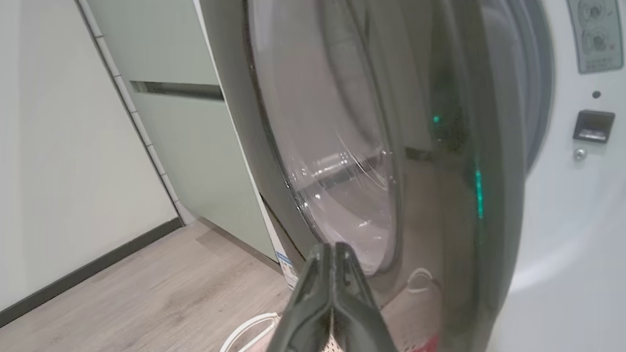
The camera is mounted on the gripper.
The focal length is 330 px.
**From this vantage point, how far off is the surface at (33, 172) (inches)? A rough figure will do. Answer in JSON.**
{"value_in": 37}

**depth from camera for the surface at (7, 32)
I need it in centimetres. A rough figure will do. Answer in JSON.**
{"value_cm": 86}

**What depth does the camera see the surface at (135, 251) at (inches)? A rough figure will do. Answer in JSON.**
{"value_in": 46}

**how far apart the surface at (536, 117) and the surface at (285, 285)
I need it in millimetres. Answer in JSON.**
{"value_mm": 736}

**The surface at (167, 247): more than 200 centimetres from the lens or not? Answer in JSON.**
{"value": false}

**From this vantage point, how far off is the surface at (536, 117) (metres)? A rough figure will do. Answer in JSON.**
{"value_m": 0.26}

